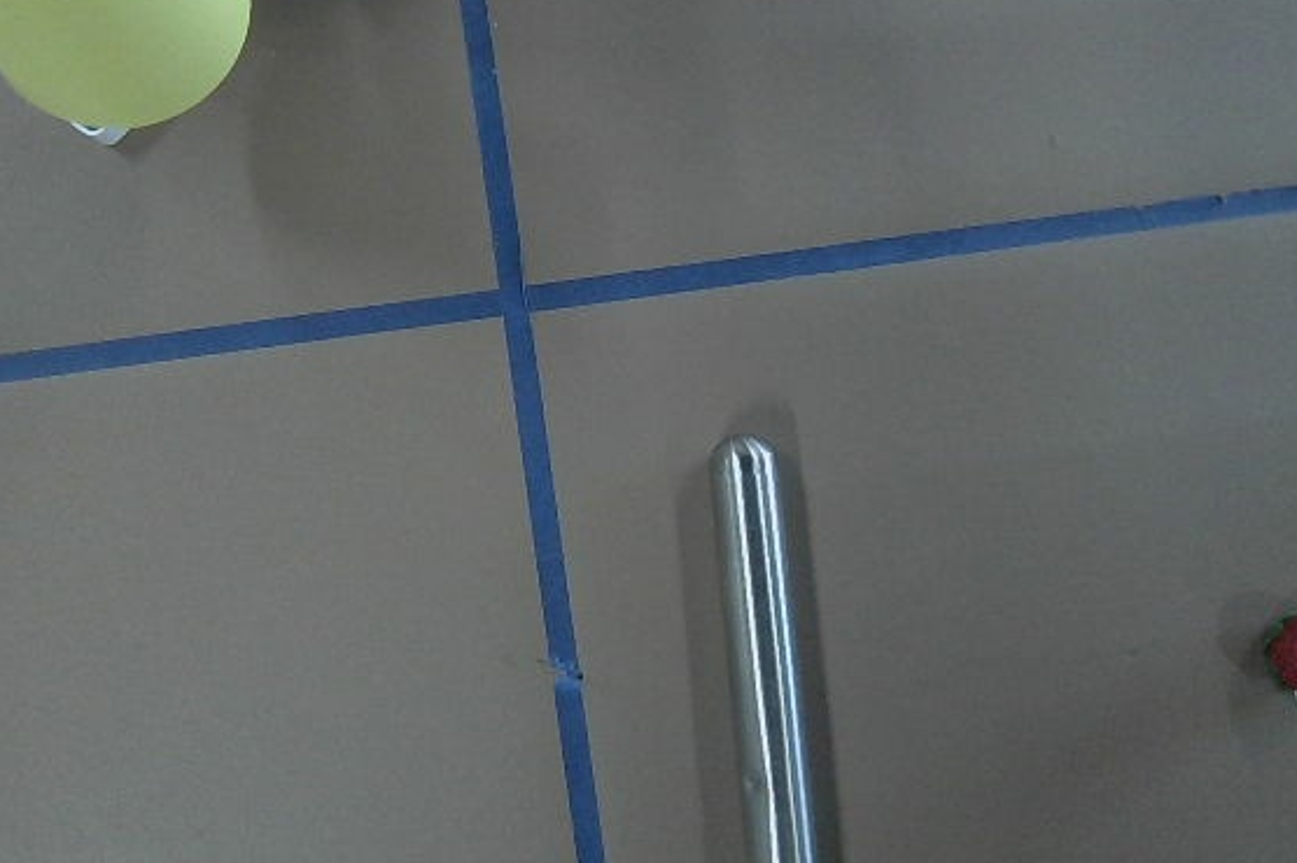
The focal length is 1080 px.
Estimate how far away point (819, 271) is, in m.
0.395
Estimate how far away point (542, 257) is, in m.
0.391
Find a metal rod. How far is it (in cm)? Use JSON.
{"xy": [745, 469], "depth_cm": 37.7}
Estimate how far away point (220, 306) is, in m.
0.386
